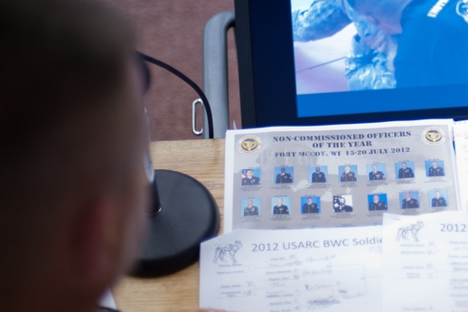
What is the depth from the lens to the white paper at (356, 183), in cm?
249.3
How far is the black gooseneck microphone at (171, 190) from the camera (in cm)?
243.4
